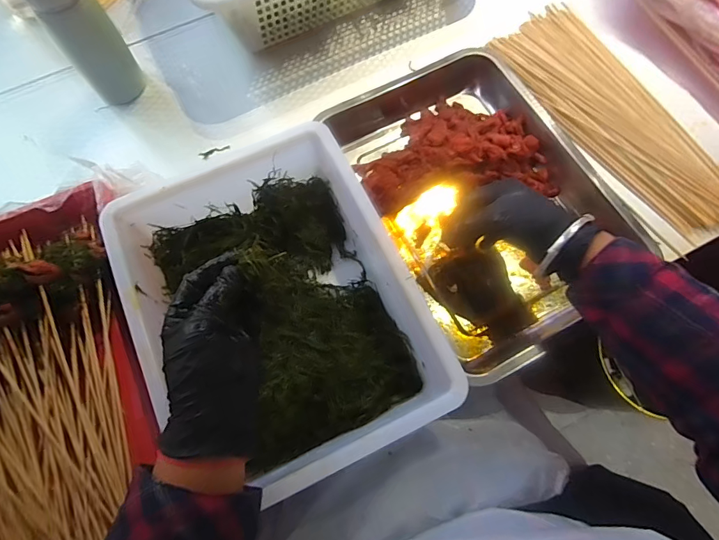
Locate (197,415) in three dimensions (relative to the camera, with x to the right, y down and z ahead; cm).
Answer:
(-10.8, 9.7, 28.1)

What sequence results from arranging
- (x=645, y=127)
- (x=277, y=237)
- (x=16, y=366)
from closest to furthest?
(x=16, y=366)
(x=277, y=237)
(x=645, y=127)

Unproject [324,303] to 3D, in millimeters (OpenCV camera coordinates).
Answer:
(-37, 36, 455)

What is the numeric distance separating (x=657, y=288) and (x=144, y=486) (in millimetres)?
390

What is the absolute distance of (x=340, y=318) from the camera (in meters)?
0.446

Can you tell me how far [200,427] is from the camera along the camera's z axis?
281 millimetres

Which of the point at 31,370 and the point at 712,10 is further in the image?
the point at 712,10

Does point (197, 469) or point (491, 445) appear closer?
point (197, 469)

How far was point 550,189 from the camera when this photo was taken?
50.2 centimetres

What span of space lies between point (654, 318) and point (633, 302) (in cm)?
1.7

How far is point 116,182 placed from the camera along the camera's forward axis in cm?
42.4

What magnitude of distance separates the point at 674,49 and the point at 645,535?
2.065 feet

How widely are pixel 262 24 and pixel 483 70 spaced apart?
28.2cm

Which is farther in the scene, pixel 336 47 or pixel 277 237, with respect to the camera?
pixel 336 47

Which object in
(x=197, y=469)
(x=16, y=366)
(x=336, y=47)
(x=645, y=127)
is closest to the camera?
(x=197, y=469)

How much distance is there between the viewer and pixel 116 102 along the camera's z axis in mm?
544

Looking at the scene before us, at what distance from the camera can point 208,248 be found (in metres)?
0.466

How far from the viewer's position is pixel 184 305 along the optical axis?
12.59 inches

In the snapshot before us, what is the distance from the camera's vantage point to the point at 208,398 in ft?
0.925

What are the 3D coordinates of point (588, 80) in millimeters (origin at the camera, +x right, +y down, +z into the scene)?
(297, -245, 548)

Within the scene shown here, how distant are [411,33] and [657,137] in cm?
34.5

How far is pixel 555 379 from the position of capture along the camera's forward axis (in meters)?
0.950

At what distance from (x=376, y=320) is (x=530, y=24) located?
18.44 inches
